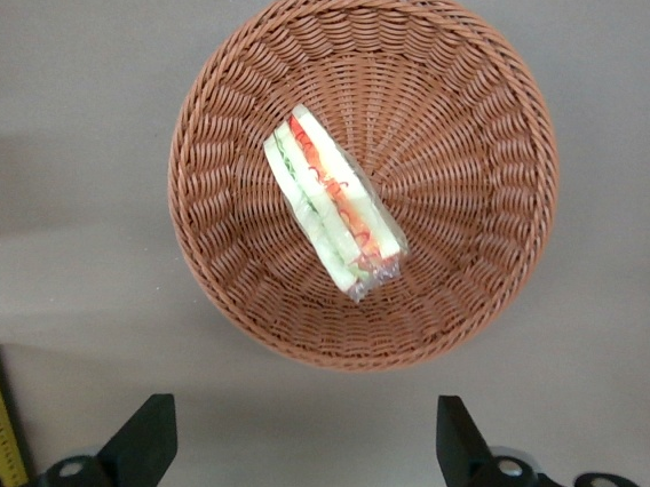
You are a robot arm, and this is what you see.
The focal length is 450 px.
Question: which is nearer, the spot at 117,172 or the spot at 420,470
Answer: the spot at 117,172

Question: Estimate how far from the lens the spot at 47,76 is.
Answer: about 37.7 cm

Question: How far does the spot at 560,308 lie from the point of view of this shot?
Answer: about 40.7 cm

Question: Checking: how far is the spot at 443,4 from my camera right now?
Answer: about 29.7 cm

